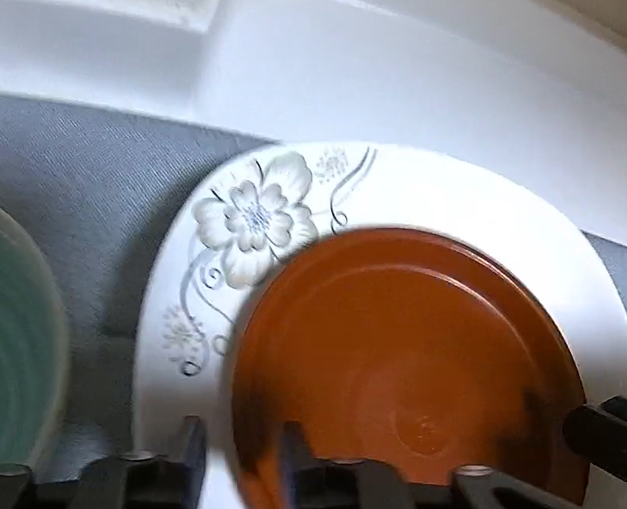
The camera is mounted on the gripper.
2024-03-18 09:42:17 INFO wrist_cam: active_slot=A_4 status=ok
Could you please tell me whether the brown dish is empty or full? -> It is empty.
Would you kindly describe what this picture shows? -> A brown dish rests on a white plate with a grey floral design, on a grey fabric-like surface beside a green dish, with dark gripper parts along the bottom and right edges.
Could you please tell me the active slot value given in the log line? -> The active slot value is A_4.
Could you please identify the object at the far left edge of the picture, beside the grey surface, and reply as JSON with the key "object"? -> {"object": "green dish with a pale rim"}
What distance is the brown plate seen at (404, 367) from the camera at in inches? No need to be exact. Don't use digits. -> Eight inches.
